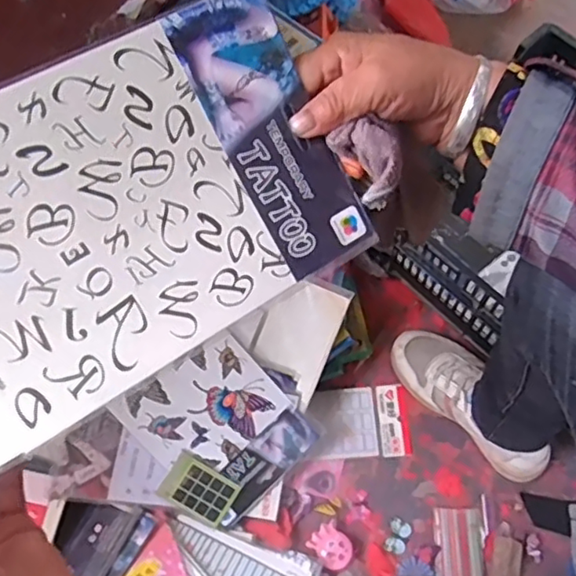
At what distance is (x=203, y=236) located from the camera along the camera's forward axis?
0.34m

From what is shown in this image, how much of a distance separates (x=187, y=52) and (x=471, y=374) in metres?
0.58

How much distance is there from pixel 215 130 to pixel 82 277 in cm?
10.7

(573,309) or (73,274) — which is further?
(573,309)

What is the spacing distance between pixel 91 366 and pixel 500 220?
0.26 m

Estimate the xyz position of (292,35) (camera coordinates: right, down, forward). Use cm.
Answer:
(0.7, -37.4, 88.7)

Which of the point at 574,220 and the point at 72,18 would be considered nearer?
the point at 574,220

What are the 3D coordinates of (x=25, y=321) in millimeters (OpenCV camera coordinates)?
(-132, 16, 316)

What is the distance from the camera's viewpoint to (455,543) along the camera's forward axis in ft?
2.45

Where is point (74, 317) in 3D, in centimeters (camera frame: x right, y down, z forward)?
(-11.0, 1.5, 32.3)

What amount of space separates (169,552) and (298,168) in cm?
53.8

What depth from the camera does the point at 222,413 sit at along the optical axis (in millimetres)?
745

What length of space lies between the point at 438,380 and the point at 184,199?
0.53 m

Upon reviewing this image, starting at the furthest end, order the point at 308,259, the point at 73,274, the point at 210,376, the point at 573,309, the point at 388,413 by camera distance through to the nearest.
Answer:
the point at 388,413, the point at 210,376, the point at 573,309, the point at 308,259, the point at 73,274

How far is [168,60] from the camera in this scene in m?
0.32

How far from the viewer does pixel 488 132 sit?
35.0 cm

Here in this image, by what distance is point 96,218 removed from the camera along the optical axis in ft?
1.06

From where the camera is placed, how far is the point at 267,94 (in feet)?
1.12

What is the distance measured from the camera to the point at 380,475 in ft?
2.59

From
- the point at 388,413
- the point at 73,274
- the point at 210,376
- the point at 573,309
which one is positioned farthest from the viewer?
the point at 388,413

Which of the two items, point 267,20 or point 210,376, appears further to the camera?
point 210,376

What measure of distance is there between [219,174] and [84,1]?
26.25 inches

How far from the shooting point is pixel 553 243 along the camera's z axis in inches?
14.23
